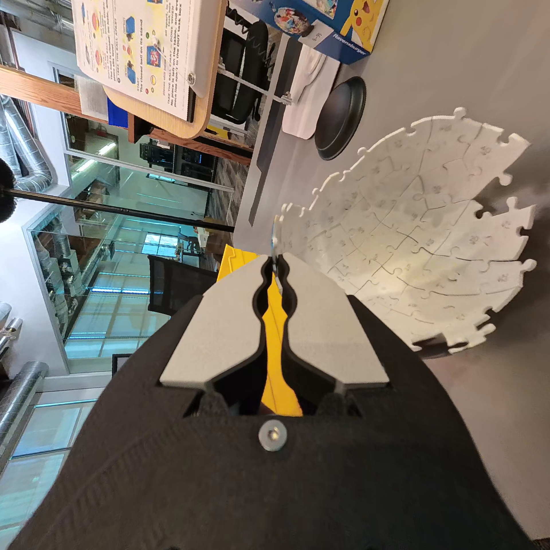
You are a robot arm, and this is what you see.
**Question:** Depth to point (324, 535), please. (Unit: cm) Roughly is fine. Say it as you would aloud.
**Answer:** Four centimetres.

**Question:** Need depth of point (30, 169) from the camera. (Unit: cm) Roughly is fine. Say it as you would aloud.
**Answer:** Two hundred eighty-four centimetres.

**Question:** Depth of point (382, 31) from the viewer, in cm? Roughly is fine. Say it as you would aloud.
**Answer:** Twenty-four centimetres.

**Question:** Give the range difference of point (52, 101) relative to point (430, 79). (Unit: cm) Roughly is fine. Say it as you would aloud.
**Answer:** One hundred seventy-nine centimetres.

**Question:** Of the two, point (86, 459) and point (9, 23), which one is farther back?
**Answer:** Point (9, 23).

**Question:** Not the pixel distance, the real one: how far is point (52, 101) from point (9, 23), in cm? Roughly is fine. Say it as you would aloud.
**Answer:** One hundred eighty-four centimetres.

